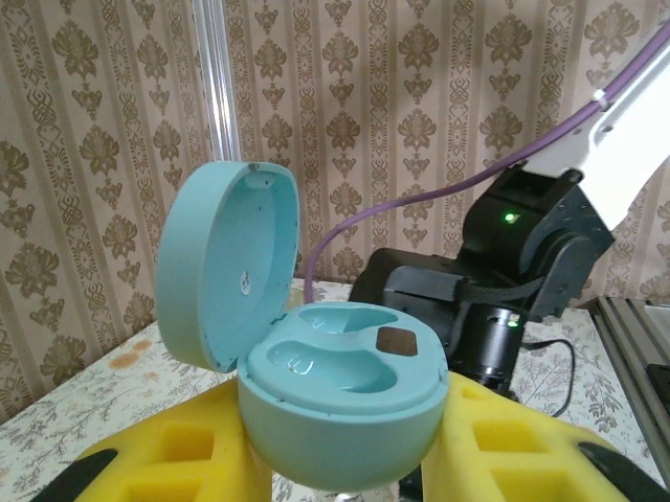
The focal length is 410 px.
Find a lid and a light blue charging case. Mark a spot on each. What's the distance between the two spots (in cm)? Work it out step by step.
Lid: at (228, 240), depth: about 7.8 cm
Light blue charging case: at (340, 403), depth: about 6.0 cm
Gap in the image plane: about 3.2 cm
Depth gap = 7.8 - 6.0 = 1.8 cm
Straight-line distance = sqrt(gap in the image plane^2 + depth gap^2) = sqrt(3.2^2 + 1.8^2) = 3.7 cm
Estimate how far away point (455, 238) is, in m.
0.774
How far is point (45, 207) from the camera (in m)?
0.535
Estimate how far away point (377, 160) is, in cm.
77.4
